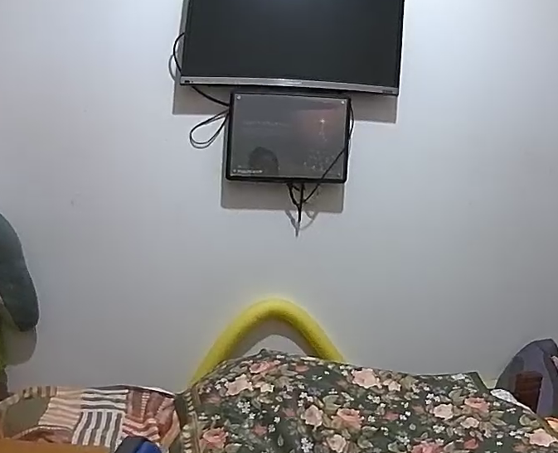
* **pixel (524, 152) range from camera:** 1.8 meters
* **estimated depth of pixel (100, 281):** 1.7 meters
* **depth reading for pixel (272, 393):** 0.9 meters
